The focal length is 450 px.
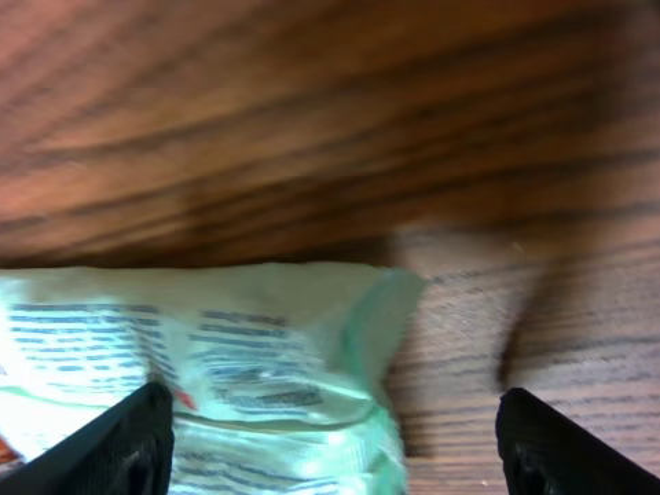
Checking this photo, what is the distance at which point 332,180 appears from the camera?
86 millimetres

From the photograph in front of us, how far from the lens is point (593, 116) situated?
6.9cm

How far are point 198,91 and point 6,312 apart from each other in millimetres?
66

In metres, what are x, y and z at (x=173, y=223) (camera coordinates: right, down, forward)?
(-0.035, -0.005, 0.100)

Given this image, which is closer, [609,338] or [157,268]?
[609,338]

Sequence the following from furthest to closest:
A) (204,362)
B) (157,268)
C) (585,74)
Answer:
(157,268), (204,362), (585,74)

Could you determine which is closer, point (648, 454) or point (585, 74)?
point (585, 74)

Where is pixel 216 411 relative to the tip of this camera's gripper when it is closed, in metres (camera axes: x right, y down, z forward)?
(-0.026, -0.001, -0.003)

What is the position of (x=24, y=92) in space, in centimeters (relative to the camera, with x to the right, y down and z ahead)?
(-6.3, -3.2, 9.4)

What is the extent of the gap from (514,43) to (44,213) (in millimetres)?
108

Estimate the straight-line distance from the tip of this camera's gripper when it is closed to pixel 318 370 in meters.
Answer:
0.020

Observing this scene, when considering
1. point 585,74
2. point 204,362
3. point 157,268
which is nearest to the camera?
point 585,74

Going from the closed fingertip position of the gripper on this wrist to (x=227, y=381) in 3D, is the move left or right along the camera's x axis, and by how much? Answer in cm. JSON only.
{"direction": "left", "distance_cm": 2.3}

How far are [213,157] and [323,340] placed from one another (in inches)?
1.67

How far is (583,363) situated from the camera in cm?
9.1

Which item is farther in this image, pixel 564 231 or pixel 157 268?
pixel 157 268

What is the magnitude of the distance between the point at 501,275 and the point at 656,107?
38 millimetres

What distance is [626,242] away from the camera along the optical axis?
0.077 metres

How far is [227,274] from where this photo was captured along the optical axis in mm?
90

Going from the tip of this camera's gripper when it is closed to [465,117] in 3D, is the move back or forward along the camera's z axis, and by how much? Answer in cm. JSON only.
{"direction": "back", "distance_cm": 2.1}

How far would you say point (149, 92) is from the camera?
0.283 feet

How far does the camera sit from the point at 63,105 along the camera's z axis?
93 mm

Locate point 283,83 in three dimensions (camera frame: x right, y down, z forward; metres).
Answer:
(-0.008, -0.029, 0.079)

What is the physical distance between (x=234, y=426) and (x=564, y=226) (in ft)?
0.247

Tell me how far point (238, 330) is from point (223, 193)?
2.9 cm

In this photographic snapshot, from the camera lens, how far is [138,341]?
9.1 cm

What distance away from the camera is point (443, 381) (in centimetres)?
10.3
